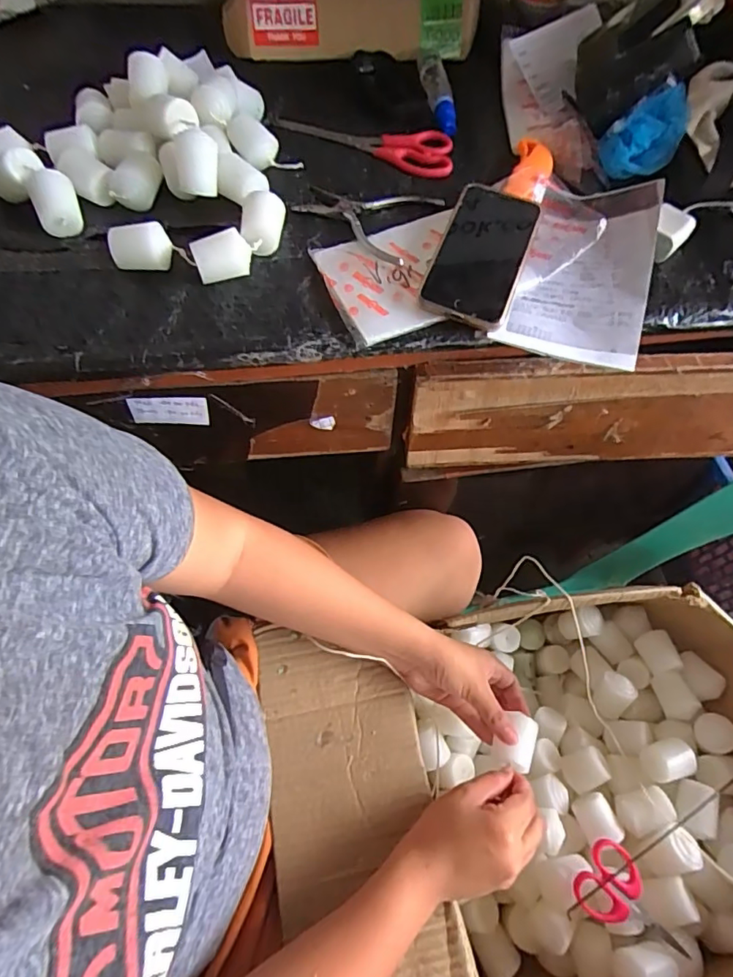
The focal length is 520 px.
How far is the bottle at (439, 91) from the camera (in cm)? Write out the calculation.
Edges: (425, 54), (453, 138)
Physical size parallel to the image plane ≈ 10.0 cm
Size in pixels = √((453 - 425)² + (138 - 54)²) = 89 px
Distance from the camera = focal length × physical size / size in pixels = 520 × 10.0 / 89 = 58.4 cm
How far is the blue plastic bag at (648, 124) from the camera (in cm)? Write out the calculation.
Edges: (604, 173), (688, 100)
Physical size parallel to the image plane ≈ 11.1 cm
Size in pixels = √((688 - 604)² + (173 - 100)²) = 111 px
Distance from the camera = focal length × physical size / size in pixels = 520 × 11.1 / 111 = 52.0 cm
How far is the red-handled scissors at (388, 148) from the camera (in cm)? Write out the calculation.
Edges: (274, 125), (451, 139)
Physical size parallel to the image plane ≈ 19.2 cm
Size in pixels = √((451 - 274)² + (139 - 125)²) = 178 px
Distance from the camera = focal length × physical size / size in pixels = 520 × 19.2 / 178 = 56.1 cm
